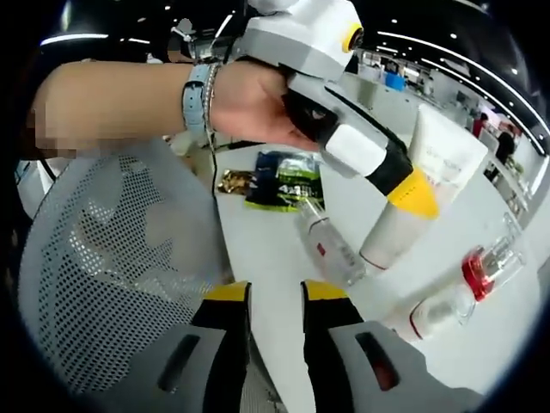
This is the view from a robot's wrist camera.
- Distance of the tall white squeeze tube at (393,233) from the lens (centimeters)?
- 11.7 centimeters.
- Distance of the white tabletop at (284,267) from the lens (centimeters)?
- 20.1 centimeters.
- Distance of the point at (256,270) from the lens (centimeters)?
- 19.7 centimeters.
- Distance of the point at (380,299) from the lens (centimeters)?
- 16.7 centimeters.
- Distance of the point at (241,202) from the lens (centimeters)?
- 26.8 centimeters.
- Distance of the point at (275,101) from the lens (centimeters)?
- 11.1 centimeters.
